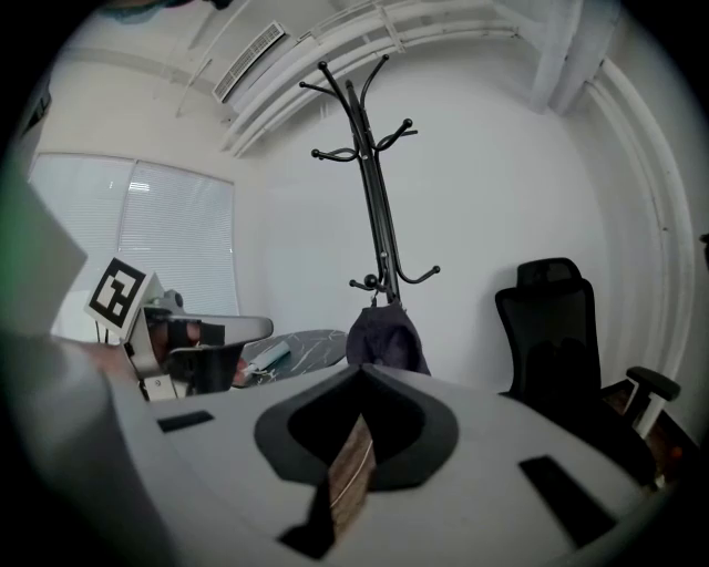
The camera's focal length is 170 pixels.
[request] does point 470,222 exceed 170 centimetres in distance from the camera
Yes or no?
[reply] no
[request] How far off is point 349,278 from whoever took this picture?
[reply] about 110.6 centimetres
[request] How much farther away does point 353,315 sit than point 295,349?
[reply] about 22.1 centimetres
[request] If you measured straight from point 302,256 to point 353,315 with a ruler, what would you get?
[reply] about 60.4 centimetres
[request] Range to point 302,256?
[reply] about 126.7 centimetres
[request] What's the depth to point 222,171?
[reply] about 123.4 centimetres
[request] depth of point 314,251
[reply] about 121.7 centimetres
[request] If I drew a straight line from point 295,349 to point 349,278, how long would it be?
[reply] about 55.4 centimetres
